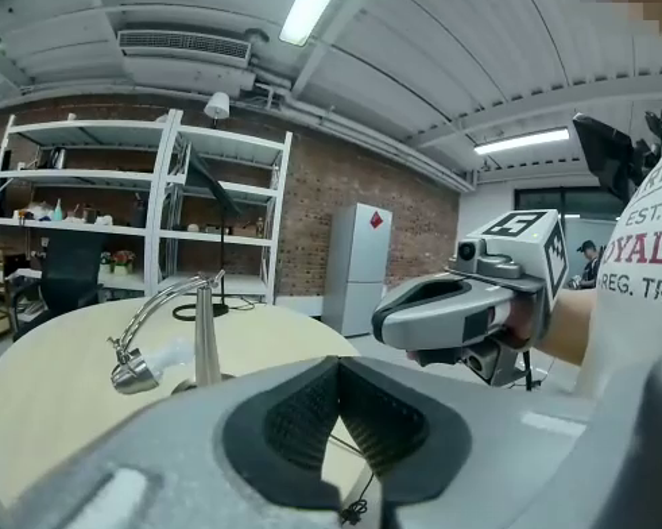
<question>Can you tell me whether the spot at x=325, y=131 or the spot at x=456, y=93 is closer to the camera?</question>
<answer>spot at x=456, y=93</answer>
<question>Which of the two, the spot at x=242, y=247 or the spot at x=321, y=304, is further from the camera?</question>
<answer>spot at x=321, y=304</answer>
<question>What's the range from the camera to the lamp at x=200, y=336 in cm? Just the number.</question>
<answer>26</answer>
